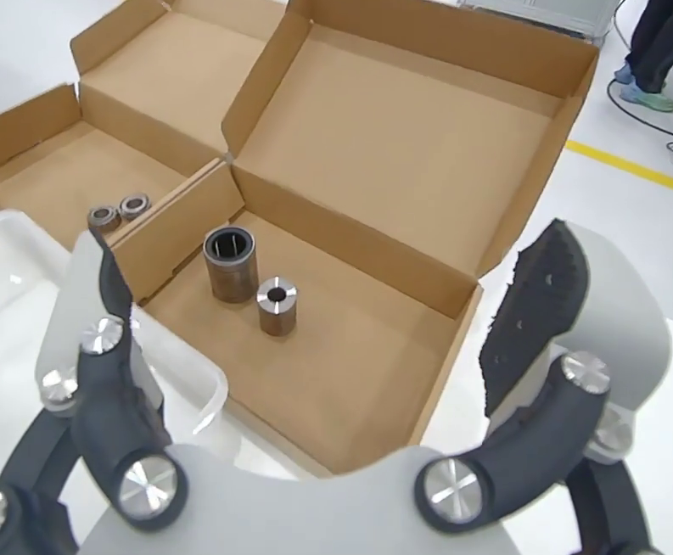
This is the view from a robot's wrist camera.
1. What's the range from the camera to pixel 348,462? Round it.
It's 36 cm away.
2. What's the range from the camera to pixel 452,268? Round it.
It's 40 cm away.
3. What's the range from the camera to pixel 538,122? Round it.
It's 38 cm away.
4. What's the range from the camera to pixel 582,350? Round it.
It's 8 cm away.
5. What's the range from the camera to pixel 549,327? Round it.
It's 9 cm away.
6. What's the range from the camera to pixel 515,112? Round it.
It's 39 cm away.
